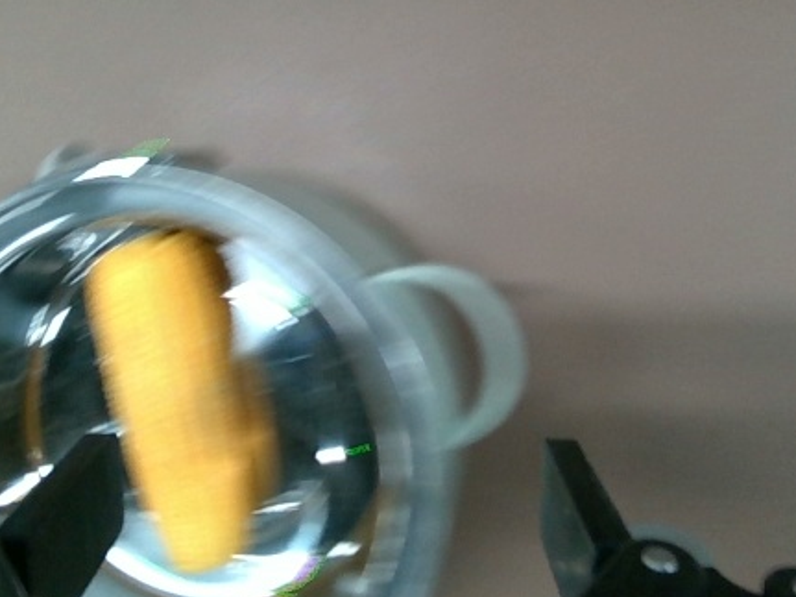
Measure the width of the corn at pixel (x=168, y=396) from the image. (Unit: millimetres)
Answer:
60
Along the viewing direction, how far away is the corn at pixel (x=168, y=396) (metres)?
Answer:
0.297
